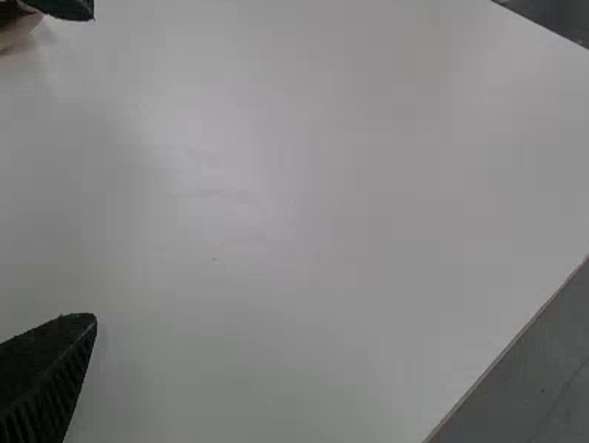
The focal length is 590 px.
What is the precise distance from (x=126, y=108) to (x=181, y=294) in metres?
0.12

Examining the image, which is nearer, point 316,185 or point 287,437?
point 287,437

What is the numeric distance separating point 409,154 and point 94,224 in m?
0.17

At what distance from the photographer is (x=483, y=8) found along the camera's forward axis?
50.7 centimetres

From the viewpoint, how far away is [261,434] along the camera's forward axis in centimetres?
18.7

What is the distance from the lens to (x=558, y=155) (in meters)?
0.35

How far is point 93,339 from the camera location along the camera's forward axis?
0.19m

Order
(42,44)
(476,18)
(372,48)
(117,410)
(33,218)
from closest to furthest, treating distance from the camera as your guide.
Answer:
(117,410), (33,218), (42,44), (372,48), (476,18)

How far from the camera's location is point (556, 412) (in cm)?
121.4

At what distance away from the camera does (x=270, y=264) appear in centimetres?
23.9

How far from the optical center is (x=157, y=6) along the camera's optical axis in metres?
0.39

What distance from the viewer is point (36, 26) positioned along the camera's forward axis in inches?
13.16

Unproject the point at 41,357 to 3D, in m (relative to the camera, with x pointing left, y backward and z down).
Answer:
(0.059, -0.144, 0.032)

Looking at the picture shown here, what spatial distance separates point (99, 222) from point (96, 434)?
87 mm

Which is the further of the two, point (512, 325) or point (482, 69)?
point (482, 69)

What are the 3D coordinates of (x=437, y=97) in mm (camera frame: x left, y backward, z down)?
(-92, -369, -80)

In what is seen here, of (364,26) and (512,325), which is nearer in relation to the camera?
(512,325)

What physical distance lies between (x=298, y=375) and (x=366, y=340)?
0.101 ft

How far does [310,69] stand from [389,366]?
0.21 meters

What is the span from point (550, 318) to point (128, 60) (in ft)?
4.35

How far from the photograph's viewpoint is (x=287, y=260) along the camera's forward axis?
243mm

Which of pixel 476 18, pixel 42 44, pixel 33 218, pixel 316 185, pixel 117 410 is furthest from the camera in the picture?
pixel 476 18

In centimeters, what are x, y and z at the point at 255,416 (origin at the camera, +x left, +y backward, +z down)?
(1.2, -19.1, 6.1)
